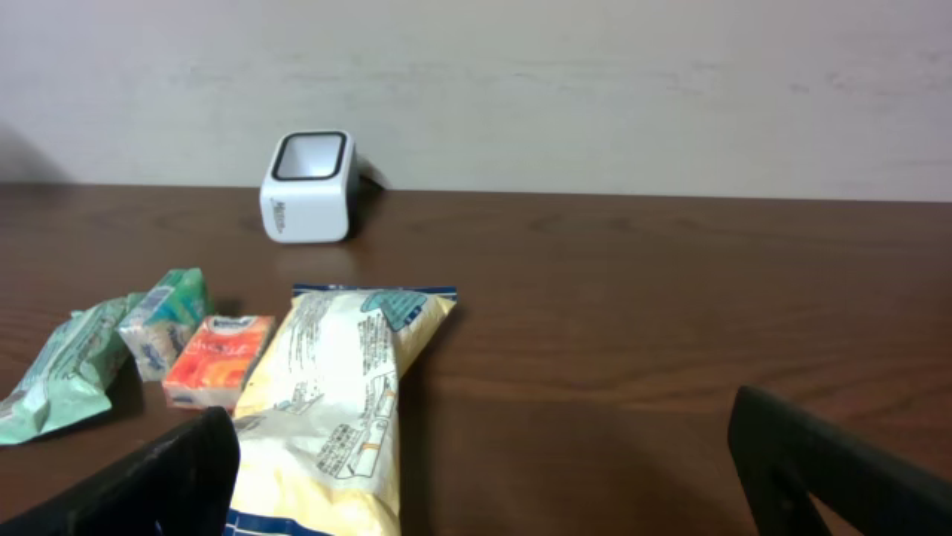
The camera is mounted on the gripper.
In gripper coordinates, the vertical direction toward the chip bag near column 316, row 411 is down.
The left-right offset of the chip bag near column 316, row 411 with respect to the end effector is 0.085m left.
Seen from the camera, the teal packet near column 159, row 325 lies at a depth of 0.323m.
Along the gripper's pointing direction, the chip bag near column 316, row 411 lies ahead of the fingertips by 0.133m.
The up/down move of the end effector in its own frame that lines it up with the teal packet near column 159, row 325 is 0.099m down.
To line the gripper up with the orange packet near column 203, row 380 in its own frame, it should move 0.171m left and 0.120m down.
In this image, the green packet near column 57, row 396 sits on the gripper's left.
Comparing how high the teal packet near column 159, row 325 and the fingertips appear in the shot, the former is higher.
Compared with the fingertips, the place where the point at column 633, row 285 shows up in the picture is higher.
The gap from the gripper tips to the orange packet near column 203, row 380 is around 0.270m.
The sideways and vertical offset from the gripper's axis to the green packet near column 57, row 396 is 0.254m left and 0.122m down.
